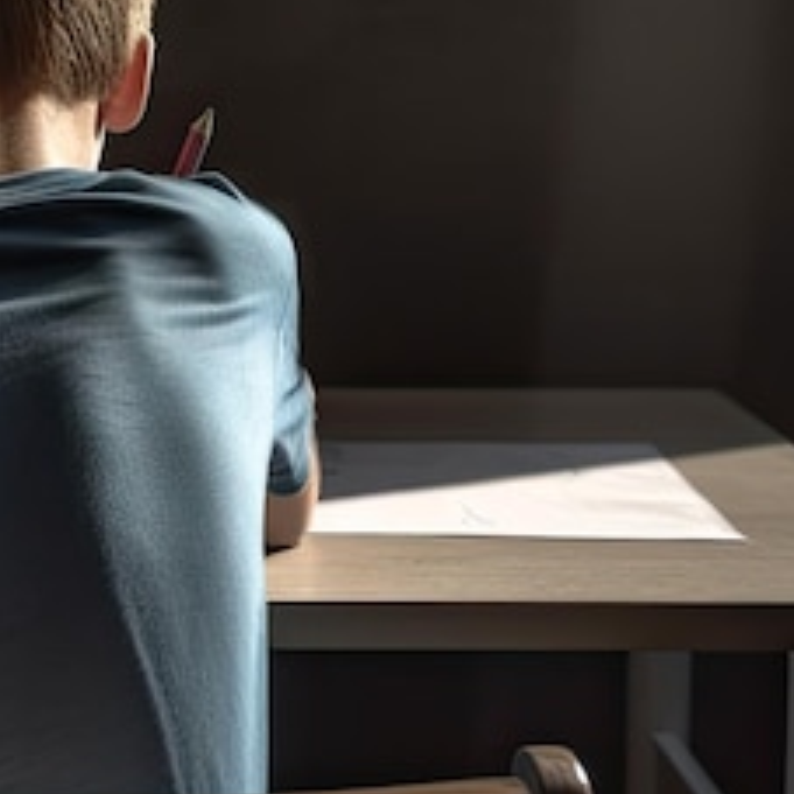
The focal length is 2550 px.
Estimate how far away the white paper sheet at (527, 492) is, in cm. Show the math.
Edge pixels: (313, 522), (730, 522)
Real size ≈ 26.4 cm
Size in pixels = 730 - 313 = 417 px
Depth = focal length · real size / size in pixels = 2550 · 26.4 / 417 = 161.4 cm
